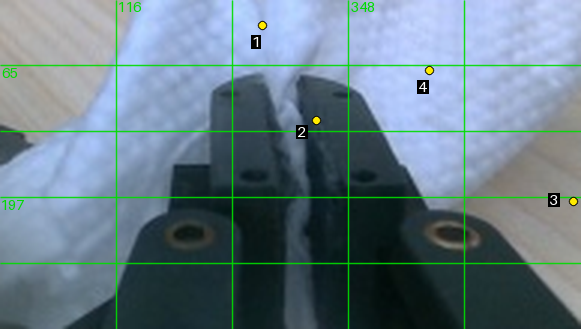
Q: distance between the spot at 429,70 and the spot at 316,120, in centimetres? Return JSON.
{"answer_cm": 2.9}

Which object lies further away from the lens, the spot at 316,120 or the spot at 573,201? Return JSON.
{"answer": "spot at 573,201"}

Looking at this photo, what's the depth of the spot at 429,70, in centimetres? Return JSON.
{"answer_cm": 10.3}

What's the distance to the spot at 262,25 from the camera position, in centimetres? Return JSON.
{"answer_cm": 10.0}

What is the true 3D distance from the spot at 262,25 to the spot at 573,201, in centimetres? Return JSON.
{"answer_cm": 8.3}

